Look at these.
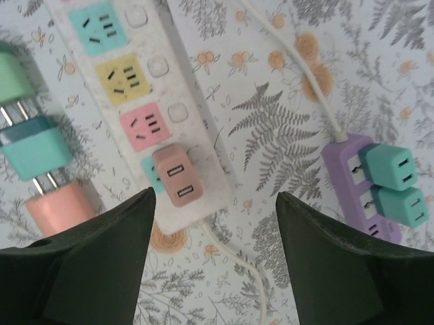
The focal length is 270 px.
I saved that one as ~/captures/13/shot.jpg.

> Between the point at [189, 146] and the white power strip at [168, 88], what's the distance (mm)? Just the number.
55
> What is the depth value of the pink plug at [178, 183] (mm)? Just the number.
199
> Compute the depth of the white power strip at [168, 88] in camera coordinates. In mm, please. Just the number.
230
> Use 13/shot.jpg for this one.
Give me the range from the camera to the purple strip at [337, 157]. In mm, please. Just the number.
299
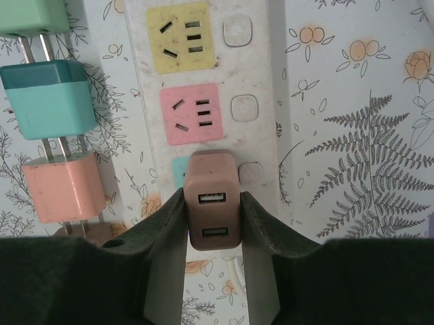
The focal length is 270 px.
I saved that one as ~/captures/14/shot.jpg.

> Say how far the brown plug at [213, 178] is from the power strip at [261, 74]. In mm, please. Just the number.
70
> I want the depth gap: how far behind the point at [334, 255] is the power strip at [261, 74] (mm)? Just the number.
118
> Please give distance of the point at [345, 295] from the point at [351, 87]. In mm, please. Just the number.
185
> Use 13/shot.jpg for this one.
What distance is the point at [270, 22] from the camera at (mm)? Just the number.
277
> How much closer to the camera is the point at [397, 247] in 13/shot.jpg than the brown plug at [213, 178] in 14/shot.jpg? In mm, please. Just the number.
48
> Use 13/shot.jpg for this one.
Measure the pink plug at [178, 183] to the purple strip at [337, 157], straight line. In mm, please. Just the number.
193
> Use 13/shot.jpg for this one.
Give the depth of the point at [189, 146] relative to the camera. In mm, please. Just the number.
244
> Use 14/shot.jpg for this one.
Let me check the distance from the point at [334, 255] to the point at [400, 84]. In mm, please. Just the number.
199
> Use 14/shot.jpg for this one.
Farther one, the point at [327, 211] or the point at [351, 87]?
point at [327, 211]
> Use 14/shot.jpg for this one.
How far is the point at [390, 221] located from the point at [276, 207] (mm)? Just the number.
112
